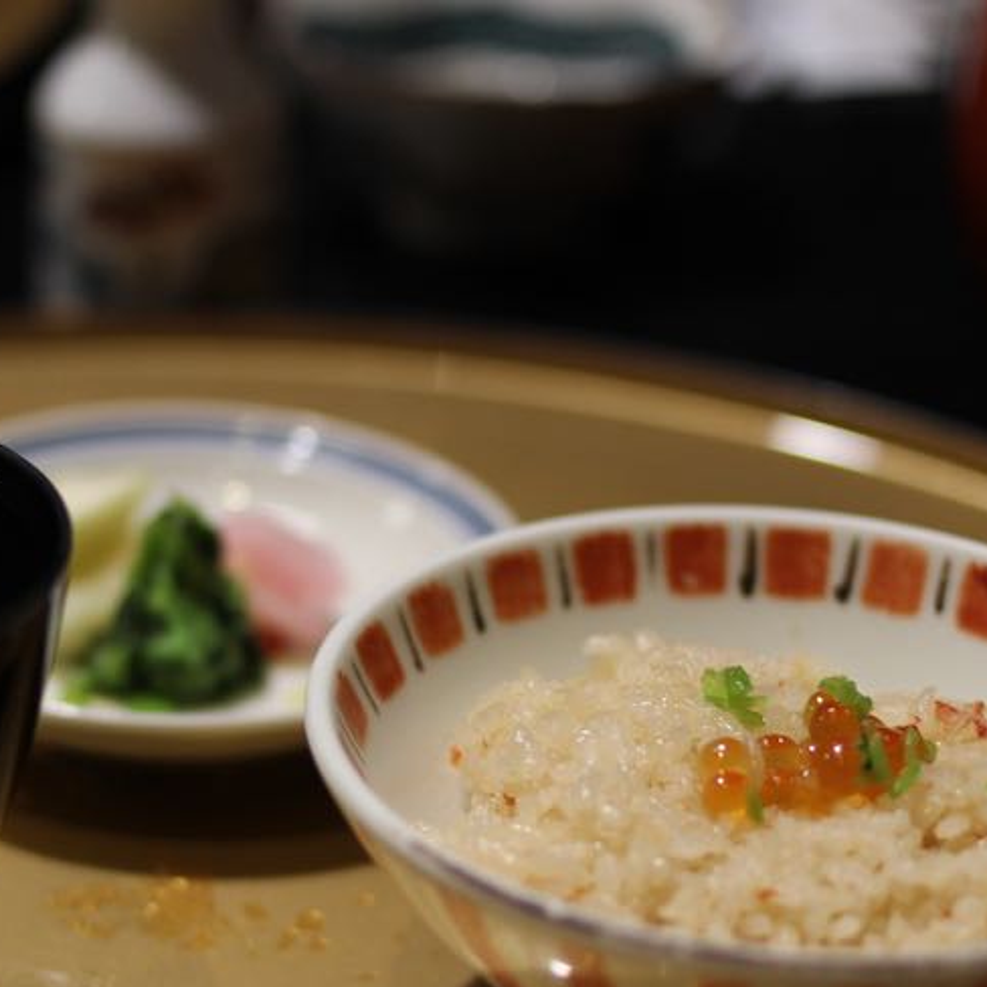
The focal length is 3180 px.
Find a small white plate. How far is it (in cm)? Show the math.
Position in the image: (278, 480)
Endpoints: (43, 698), (423, 452)
Size in pixels = sqrt((423 - 43)^2 + (698 - 452)^2) = 453 px
Real size: about 7.9 cm
Distance from the camera = focal length * real size / size in pixels = 3180 * 7.9 / 453 = 55.5 cm
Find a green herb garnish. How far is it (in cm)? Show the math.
Position in the image: (174, 625)
Endpoints: (148, 708), (205, 520)
Size in pixels = sqrt((205 - 148)^2 + (708 - 520)^2) = 196 px
Real size: about 3.1 cm
Distance from the camera = focal length * real size / size in pixels = 3180 * 3.1 / 196 = 50.3 cm
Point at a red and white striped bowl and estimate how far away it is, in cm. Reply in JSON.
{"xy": [872, 642], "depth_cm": 44.4}
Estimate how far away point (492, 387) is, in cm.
59.6
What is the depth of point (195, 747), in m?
0.46
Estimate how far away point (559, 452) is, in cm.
56.9
